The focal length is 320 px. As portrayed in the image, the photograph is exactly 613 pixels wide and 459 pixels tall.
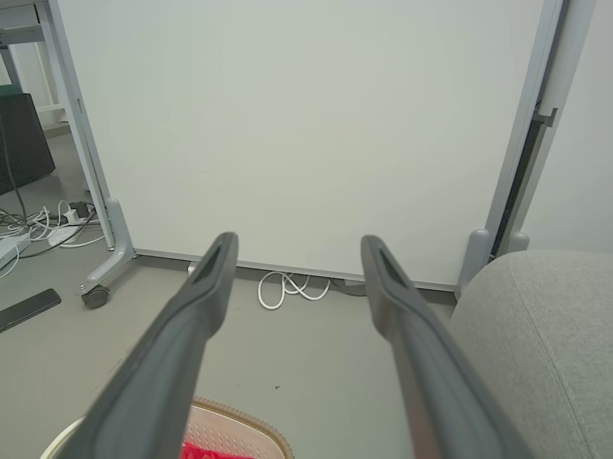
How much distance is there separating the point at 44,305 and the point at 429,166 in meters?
1.057

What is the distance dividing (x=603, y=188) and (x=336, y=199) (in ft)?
1.771

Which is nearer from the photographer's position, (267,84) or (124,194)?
(267,84)

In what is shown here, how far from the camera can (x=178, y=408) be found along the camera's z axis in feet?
0.212

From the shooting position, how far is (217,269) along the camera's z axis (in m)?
0.090

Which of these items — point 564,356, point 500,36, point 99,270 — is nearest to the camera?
point 564,356

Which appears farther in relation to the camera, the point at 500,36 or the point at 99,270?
the point at 99,270

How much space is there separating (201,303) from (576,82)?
73.8 centimetres

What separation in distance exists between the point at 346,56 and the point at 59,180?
196.4 cm

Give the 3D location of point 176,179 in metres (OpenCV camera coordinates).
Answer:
(-0.338, -0.129, 0.800)

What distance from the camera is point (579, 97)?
1.796ft

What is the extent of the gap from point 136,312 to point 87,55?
2.098 ft

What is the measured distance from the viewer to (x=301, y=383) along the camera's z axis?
2.098 ft

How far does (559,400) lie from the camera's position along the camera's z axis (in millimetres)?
253

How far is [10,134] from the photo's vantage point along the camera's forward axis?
1.600m

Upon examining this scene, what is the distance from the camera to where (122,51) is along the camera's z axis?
0.671 m

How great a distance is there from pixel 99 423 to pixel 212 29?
2.390 ft

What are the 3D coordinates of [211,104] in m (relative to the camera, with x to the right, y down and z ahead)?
(-0.213, -0.279, 0.689)

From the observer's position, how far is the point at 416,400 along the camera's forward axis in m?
0.065

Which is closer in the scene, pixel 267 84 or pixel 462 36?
pixel 462 36

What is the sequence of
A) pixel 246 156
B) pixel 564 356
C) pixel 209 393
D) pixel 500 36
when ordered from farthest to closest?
pixel 246 156 → pixel 209 393 → pixel 500 36 → pixel 564 356

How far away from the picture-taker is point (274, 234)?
81.9 centimetres

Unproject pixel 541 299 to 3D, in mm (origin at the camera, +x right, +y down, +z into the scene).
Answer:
(263, 79, 348)
